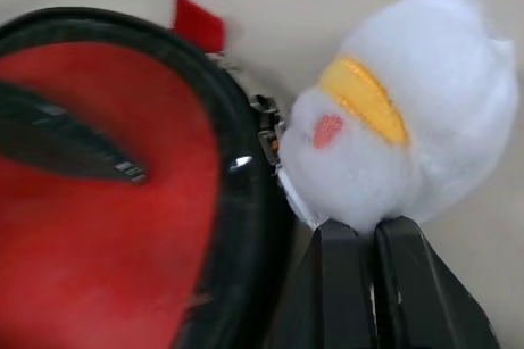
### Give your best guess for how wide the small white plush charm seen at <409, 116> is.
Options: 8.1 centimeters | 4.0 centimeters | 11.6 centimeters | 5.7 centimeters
5.7 centimeters

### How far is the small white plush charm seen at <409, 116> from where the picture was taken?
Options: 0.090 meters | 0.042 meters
0.090 meters

